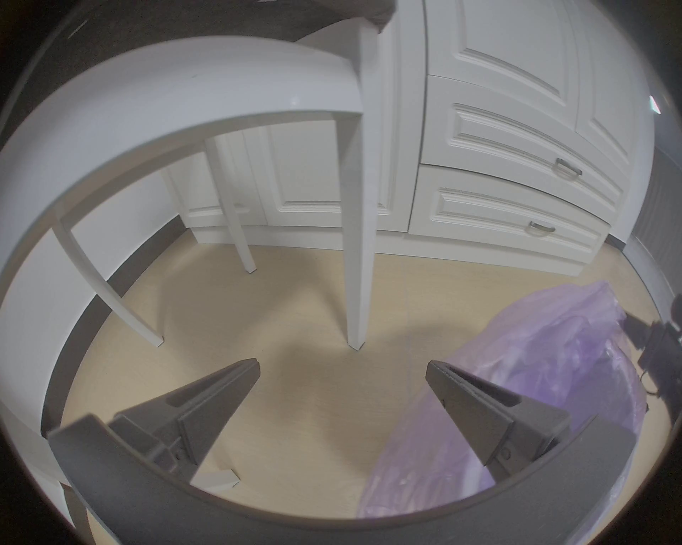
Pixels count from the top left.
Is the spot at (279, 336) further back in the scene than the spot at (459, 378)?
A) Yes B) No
A)
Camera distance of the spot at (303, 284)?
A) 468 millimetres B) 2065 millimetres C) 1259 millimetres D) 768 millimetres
A)
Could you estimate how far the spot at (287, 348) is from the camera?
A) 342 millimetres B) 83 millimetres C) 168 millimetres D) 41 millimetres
A)
